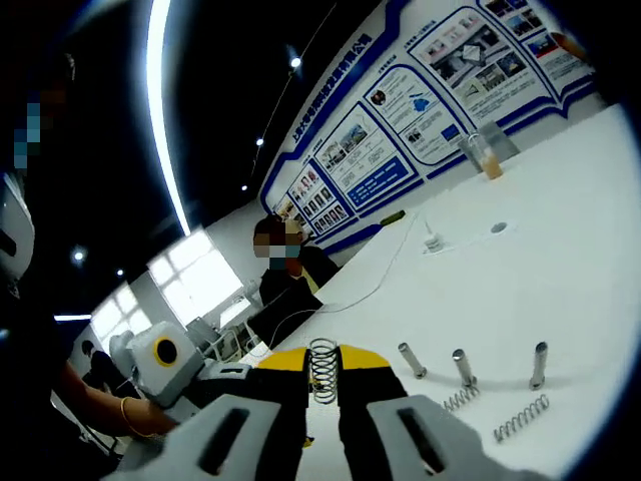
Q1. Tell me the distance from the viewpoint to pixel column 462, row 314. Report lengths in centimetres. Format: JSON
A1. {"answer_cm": 24.2}

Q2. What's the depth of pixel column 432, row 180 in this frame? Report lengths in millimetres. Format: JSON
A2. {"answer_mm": 1994}

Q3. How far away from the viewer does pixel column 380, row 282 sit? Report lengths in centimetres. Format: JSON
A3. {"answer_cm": 54.6}

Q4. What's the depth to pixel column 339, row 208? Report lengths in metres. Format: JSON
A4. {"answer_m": 3.269}

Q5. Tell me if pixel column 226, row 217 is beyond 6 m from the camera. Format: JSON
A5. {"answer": false}

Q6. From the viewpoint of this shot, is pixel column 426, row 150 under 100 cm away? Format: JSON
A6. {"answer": false}

